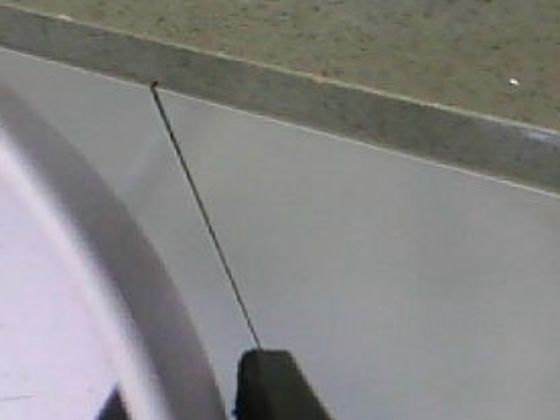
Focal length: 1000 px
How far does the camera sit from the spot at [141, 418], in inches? approx. 3.7 inches
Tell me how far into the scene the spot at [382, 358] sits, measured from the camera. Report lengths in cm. approx. 80.5 centimeters
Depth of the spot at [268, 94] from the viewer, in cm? approx. 56.6 centimeters
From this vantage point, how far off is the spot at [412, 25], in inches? approx. 21.2 inches
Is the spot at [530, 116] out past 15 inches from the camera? yes
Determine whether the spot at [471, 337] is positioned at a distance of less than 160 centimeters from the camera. yes
